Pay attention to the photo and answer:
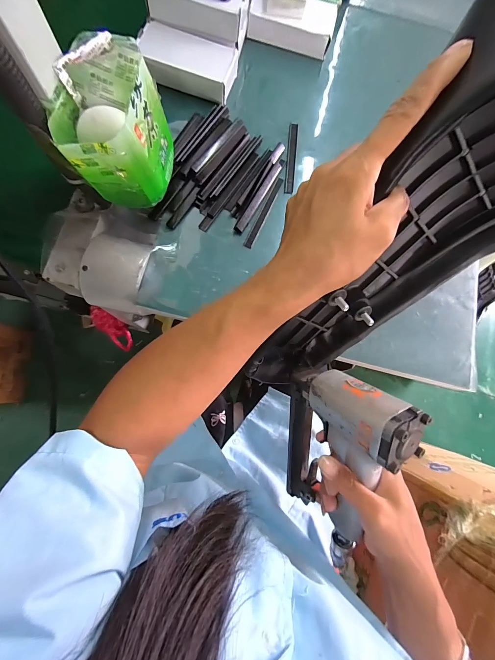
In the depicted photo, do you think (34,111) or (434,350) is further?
(434,350)

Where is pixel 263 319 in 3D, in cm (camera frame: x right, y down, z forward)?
(1.1, -0.7, 18.9)

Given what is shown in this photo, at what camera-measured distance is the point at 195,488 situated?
1.013 feet

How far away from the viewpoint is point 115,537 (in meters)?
0.16

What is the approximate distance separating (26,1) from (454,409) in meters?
1.49

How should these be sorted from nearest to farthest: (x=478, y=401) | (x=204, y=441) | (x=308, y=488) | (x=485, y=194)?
(x=485, y=194) < (x=308, y=488) < (x=204, y=441) < (x=478, y=401)

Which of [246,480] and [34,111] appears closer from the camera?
[34,111]

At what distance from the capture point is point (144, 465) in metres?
0.24

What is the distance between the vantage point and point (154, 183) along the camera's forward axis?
28.8cm

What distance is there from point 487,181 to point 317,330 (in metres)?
0.18

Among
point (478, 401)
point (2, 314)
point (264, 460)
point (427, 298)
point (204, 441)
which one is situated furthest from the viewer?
point (478, 401)

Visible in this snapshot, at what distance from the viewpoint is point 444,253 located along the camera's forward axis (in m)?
0.26

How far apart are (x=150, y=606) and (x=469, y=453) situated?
4.579 ft

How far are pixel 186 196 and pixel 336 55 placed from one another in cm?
34.0

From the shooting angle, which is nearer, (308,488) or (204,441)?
(308,488)

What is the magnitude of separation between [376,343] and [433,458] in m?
0.60

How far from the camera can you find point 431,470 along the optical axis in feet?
2.18

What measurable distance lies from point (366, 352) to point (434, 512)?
44.1 cm

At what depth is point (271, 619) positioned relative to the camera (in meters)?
0.19

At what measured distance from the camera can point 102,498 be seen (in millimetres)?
176

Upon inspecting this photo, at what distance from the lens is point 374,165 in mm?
159

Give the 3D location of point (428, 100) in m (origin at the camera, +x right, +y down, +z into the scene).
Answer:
(0.097, -0.123, 0.150)

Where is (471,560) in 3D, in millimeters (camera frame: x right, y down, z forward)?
(352, 362, 439)
